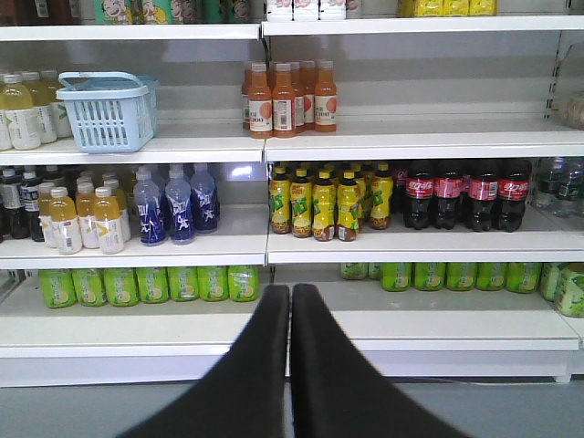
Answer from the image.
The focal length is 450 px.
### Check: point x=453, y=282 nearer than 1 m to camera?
Nope

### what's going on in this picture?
it shows white store-style shelves stocked with rows of bottles and green cans, with a light blue basket on one of the upper shelves and a dark gripper shape at the bottom.

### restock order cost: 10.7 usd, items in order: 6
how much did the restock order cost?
the restock order cost 10.7 usd.

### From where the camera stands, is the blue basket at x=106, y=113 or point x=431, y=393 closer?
The blue basket at x=106, y=113

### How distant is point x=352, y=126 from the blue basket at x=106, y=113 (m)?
About 0.62 m

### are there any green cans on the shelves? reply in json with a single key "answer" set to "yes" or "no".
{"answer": "yes"}

